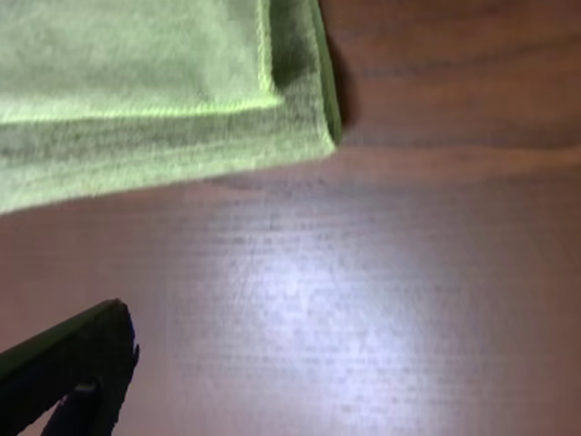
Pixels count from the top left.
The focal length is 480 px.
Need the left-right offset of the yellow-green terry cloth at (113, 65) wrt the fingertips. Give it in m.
left: 0.095 m

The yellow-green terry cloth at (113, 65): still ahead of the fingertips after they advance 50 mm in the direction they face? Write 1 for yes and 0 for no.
1

